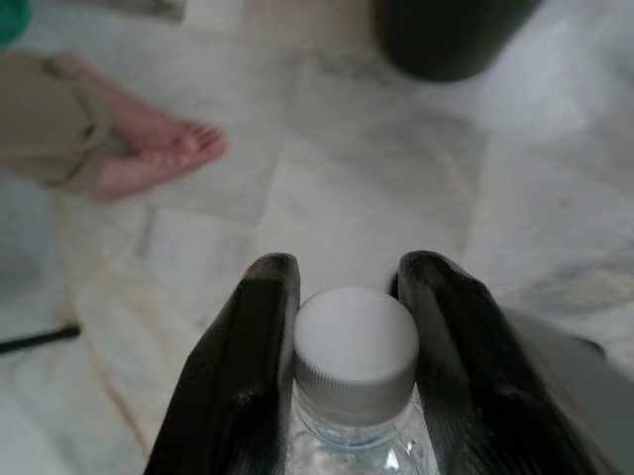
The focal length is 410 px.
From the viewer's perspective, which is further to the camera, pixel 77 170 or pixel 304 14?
pixel 304 14

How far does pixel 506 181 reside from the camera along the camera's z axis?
2.044ft

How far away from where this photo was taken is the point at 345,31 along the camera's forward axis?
75.9 centimetres

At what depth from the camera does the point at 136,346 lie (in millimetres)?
673

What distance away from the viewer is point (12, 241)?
0.798 m

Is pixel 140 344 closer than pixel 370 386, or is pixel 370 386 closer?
pixel 370 386

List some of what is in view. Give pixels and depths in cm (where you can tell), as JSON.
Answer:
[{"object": "white ribbed screw cap", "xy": [355, 348], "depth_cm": 7.9}, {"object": "black bin", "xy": [450, 35]}, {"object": "beige trouser leg", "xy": [39, 120]}]

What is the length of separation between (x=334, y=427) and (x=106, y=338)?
2.368 ft

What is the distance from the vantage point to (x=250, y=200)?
2.210ft

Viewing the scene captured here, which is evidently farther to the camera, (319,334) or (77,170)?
(77,170)

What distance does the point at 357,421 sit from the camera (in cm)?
7.9

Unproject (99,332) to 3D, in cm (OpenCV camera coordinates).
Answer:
(-38.4, 16.8, 69.7)

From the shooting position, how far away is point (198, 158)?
2.224ft

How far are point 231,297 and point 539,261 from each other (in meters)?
0.619

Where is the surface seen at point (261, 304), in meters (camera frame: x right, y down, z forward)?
(-0.011, 0.013, 0.076)

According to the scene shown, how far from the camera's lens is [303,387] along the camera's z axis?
0.082 metres

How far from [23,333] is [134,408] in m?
0.279

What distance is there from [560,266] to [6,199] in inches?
40.17
